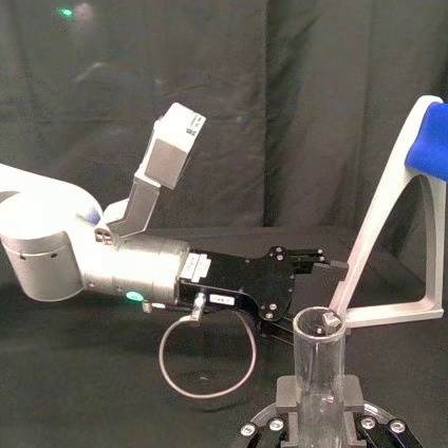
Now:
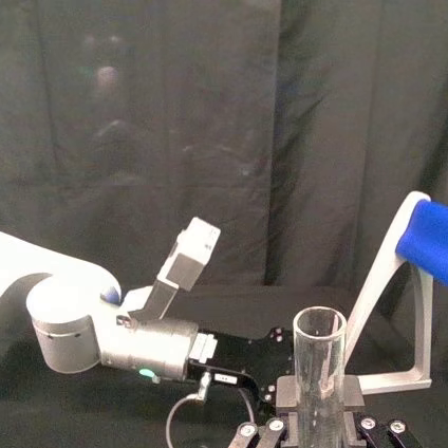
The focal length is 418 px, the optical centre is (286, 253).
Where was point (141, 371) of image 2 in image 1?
[128, 295]
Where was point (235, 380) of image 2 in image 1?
[232, 301]
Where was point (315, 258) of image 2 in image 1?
[316, 196]
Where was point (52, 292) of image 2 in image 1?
[20, 208]
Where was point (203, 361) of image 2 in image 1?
[196, 281]
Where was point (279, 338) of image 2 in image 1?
[279, 257]
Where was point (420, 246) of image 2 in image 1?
[433, 152]
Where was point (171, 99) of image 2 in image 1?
[152, 19]
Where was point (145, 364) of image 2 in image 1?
[131, 285]
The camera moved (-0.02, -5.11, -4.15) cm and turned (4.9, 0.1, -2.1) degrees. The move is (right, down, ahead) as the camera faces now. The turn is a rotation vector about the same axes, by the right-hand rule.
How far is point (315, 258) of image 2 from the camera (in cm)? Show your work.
In image 1: (316, 196)
Lens distortion: small
With the camera's turn undone = (316, 196) rotated by (-4.9, -0.1, 2.1) degrees = (316, 233)
Parallax in y = 233 - 258 = -25 px
Pixels from centre = 233 - 253 = -20 px
Depth = (focal length × move down - pixels from centre × move ahead) / parallax = (418 × (-5.11) - (-20) × (-4.15)) / (-25) = (-2135.98 - 83) / (-25) = -2218.98 / (-25) = 88.8 cm
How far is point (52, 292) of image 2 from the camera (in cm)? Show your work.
In image 1: (20, 208)
Lens distortion: small
With the camera's turn undone = (20, 208) rotated by (-4.9, -0.1, 2.1) degrees = (22, 234)
Parallax in y = 234 - 292 = -58 px
Pixels from centre = 234 - 253 = -19 px
Depth = (focal length × move down - pixels from centre × move ahead) / parallax = (418 × (-5.11) - (-19) × (-4.15)) / (-58) = (-2135.98 - 78.85) / (-58) = -2214.83 / (-58) = 38.2 cm
